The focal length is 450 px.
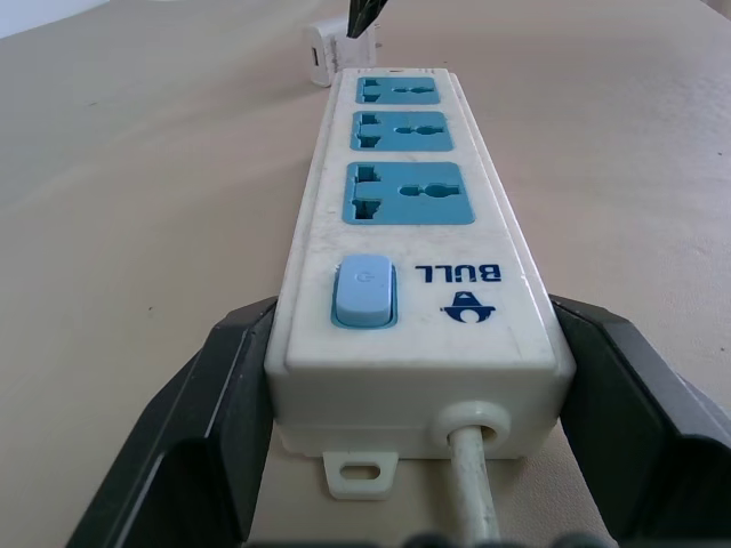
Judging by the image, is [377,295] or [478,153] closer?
[377,295]

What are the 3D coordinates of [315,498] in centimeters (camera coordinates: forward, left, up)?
(9.4, 1.1, -4.7)

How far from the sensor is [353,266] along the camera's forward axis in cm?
8.9

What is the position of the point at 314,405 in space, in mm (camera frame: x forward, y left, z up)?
(84, 10, -24)

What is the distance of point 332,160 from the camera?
12.9 centimetres

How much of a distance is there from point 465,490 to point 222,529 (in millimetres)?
39

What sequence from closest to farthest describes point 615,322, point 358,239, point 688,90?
point 615,322
point 358,239
point 688,90

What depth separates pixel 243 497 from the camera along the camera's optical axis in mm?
68

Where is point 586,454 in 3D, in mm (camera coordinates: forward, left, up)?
(75, -37, -30)

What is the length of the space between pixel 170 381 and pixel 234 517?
22 mm

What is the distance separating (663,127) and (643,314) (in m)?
0.14

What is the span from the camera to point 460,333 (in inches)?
3.20

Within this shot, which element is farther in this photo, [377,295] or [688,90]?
[688,90]

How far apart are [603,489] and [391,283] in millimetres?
49

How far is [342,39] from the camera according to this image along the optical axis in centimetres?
25.6

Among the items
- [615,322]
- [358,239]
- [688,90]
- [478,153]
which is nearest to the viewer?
[615,322]

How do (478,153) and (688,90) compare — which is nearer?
(478,153)

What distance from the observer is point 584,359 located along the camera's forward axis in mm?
77

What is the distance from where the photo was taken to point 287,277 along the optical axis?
0.09 m

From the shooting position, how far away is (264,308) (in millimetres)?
86

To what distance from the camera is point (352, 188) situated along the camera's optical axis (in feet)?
0.38

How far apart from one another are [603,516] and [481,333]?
0.04 meters
